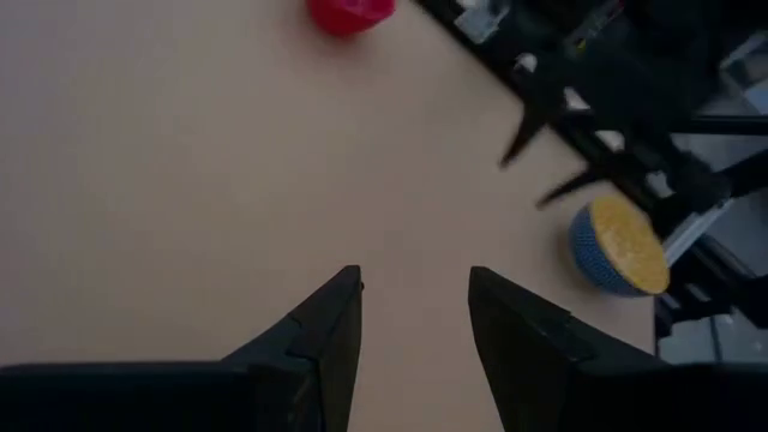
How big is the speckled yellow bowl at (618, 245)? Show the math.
True span ≈ 11.3 cm
Edges: (591, 202), (640, 294)
Apparent span = √((640 - 591)² + (294 - 202)²) = 104 px
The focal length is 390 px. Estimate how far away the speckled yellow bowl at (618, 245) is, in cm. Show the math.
Distance = focal length × true span / apparent span = 390 × 11.3 / 104 = 42.4 cm
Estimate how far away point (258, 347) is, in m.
0.063
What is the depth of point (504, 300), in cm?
8.4
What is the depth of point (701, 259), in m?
0.682
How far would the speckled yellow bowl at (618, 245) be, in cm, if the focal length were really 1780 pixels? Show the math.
Distance = focal length × true span / apparent span = 1780 × 11.3 / 104 = 193.4 cm
